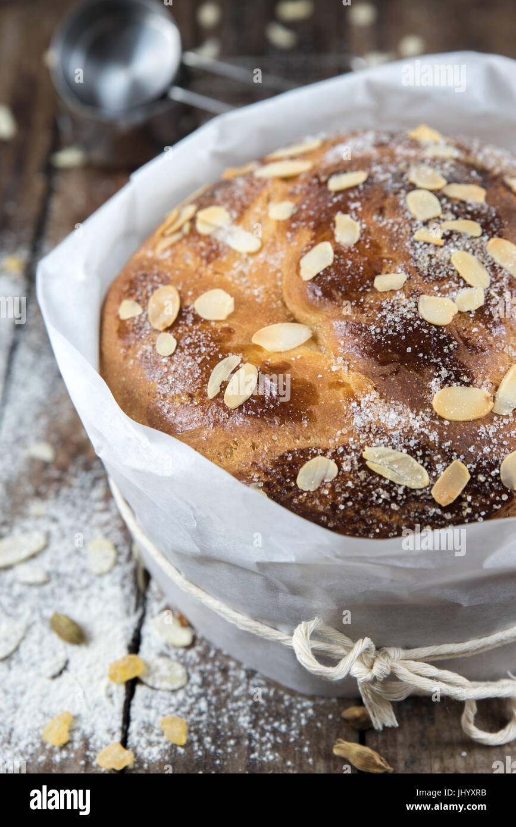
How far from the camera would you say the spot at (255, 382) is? 32.4 cm
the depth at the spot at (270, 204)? 35.8 cm
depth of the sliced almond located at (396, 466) 31.4 cm
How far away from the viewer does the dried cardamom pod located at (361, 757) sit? 34.7 cm
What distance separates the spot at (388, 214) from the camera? 34.3 cm
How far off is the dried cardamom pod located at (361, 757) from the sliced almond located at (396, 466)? 8.7 cm
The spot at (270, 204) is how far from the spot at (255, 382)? 6.1 cm
